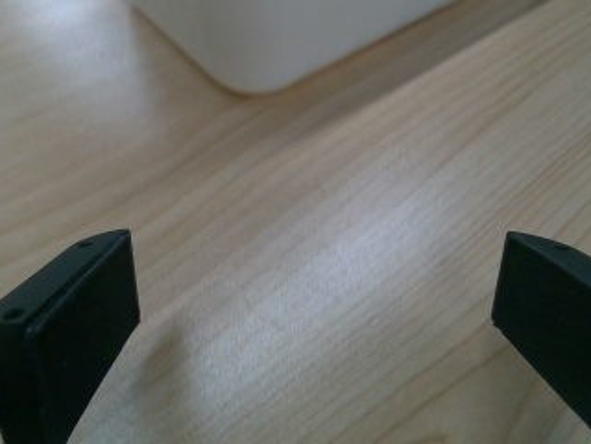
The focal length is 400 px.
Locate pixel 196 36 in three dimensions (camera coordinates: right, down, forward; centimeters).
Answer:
(-3.7, -6.9, 14.7)

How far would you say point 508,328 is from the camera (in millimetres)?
95

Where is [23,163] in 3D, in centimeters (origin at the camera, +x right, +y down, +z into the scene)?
(-10.4, -2.2, 14.9)

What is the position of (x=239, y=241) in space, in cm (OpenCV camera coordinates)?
(-1.8, 0.6, 13.0)

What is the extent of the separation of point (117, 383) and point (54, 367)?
4.9 cm

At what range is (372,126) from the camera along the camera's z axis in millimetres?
158

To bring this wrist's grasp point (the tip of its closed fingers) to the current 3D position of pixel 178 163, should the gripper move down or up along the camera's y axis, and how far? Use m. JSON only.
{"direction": "up", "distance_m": 0.029}

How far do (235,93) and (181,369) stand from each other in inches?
4.43

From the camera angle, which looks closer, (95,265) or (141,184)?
(95,265)

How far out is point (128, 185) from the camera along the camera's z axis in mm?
142

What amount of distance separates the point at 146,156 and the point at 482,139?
0.13m

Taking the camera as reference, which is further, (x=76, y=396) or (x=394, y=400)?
(x=394, y=400)

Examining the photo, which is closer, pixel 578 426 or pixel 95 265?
pixel 95 265

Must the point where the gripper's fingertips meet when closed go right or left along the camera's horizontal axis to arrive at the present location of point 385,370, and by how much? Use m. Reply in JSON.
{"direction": "right", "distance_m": 0.018}

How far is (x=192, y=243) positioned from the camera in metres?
0.13

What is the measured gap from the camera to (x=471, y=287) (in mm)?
120

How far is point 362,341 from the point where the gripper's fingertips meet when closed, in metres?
0.03

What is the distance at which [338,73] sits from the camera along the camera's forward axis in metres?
0.18

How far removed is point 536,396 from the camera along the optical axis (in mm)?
103

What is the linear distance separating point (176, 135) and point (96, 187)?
0.04m

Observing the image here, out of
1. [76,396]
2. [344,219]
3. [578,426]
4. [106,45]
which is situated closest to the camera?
[76,396]

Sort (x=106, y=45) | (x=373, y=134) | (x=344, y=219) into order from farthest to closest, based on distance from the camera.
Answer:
(x=106, y=45) → (x=373, y=134) → (x=344, y=219)

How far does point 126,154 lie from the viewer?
0.495ft

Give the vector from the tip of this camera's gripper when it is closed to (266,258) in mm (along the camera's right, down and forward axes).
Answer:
(-14, 4, 12)

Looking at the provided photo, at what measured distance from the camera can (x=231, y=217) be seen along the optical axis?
135 mm

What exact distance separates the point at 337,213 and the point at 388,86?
0.07 meters

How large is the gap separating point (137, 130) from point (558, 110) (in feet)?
0.55
